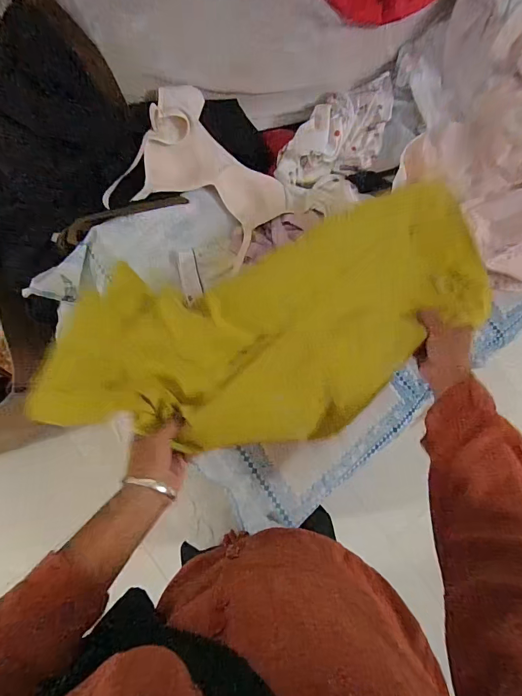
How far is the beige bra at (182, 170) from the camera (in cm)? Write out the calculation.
Edge pixels: (143, 137), (285, 212)
Real span ≈ 28.2 cm
Span in the image = √((285 - 143)² + (212 - 137)²) = 161 px
Focal length ≈ 370 px
Distance = focal length × real span / span in the image = 370 × 28.2 / 161 = 64.8 cm
